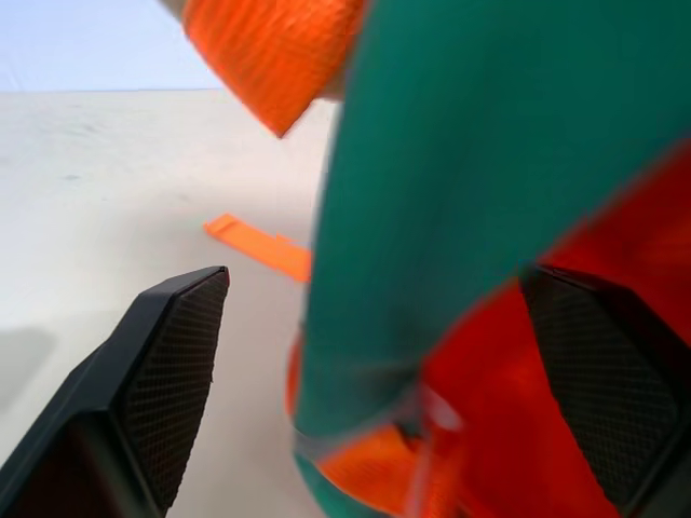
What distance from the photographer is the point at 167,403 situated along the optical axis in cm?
6.9

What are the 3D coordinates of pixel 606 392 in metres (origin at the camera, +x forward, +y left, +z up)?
(0.070, -0.044, -0.022)

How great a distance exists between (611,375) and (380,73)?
0.060 meters

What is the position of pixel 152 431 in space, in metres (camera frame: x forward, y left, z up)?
(0.064, 0.028, -0.026)

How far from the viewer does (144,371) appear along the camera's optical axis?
61 mm

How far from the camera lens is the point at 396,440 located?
0.341 ft

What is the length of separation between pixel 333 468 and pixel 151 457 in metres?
0.053

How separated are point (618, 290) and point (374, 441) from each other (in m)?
0.063

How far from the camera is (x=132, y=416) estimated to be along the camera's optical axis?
59 mm

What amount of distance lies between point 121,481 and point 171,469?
11mm

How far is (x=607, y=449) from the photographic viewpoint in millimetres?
70

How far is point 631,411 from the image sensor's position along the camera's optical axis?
0.065 m

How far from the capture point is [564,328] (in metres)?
0.082

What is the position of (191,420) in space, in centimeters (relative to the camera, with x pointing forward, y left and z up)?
(7.9, 2.8, -3.0)

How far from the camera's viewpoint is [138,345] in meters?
0.063

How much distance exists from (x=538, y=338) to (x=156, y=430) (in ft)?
0.250

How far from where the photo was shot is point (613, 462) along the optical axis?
2.71 inches
